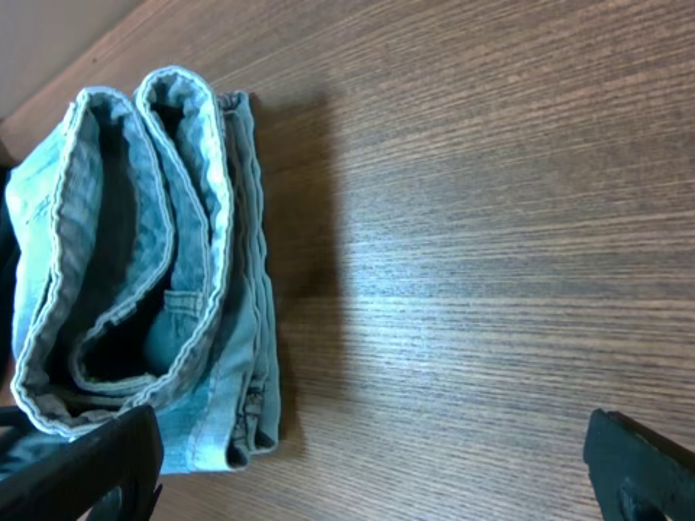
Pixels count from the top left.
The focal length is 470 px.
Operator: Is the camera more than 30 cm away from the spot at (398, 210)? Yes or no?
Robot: no
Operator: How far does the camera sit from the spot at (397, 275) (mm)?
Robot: approx. 192 mm
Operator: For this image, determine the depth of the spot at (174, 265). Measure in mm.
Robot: approx. 244 mm
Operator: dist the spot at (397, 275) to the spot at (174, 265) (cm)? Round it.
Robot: approx. 12 cm
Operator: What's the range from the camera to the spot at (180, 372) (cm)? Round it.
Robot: approx. 20 cm
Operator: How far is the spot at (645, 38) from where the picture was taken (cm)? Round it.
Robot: approx. 14 cm
